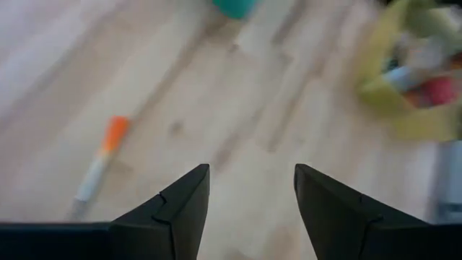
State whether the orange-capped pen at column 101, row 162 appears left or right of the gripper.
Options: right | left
left
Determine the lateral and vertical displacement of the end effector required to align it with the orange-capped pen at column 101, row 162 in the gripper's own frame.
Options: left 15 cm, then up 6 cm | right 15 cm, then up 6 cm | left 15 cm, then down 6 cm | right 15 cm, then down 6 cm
left 15 cm, then down 6 cm
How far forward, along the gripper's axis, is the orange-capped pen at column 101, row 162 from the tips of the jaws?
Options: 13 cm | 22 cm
13 cm
